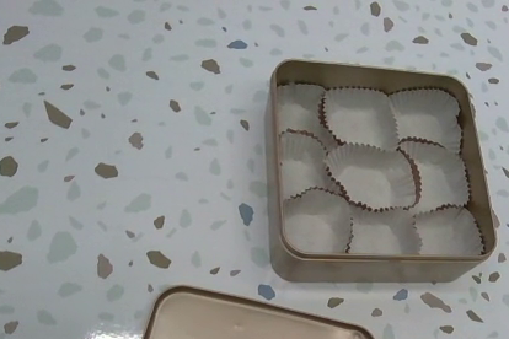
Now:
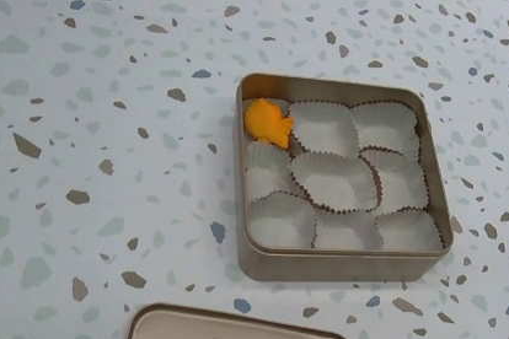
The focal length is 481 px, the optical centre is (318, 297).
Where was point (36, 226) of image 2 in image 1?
[64, 199]
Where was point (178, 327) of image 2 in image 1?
[201, 310]
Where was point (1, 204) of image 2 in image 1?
[30, 175]
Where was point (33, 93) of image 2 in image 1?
[66, 60]
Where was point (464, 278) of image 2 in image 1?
[497, 275]
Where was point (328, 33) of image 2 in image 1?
[373, 4]
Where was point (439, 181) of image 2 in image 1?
[481, 173]
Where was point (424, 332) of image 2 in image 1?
[451, 329]
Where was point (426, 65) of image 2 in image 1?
[474, 43]
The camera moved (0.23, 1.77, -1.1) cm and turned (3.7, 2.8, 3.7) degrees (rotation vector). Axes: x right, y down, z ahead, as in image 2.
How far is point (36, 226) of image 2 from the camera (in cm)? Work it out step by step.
Match in image 1: (64, 199)
Lens distortion: small
Without the rotation = (64, 199) rotated by (-3.7, -2.8, -3.7) degrees = (31, 246)
Shift in y = 246 - 226 = 20 px
Pixels from centre = 246 - 297 = -51 px
Depth = (focal length * move down - pixels from centre * move ahead) / shift = (481 * 1.77 - (-51) * (-1.1)) / 20 = (851.37 - 56.1) / 20 = 795.27 / 20 = 39.8 cm
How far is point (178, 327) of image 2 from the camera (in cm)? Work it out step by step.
Match in image 1: (201, 310)
Lens distortion: small
Without the rotation = (201, 310) rotated by (-3.7, -2.8, -3.7) degrees = (177, 350)
Shift in y = 350 - 327 = 23 px
Pixels from centre = 350 - 297 = 53 px
Depth = (focal length * move down - pixels from centre * move ahead) / shift = (481 * 1.77 - 53 * (-1.1)) / 23 = (851.37 - (-58.3)) / 23 = 909.67 / 23 = 39.6 cm
